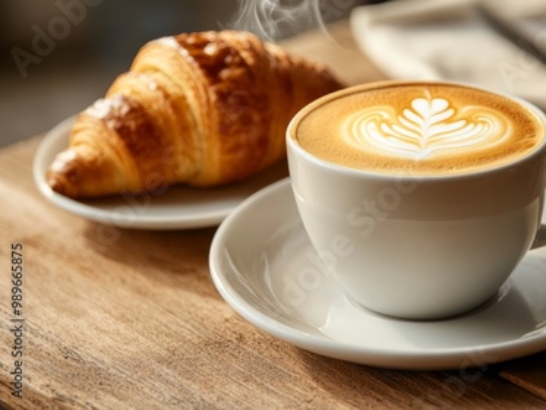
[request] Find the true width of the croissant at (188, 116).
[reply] 6.8 cm
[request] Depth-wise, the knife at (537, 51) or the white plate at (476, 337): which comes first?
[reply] The white plate
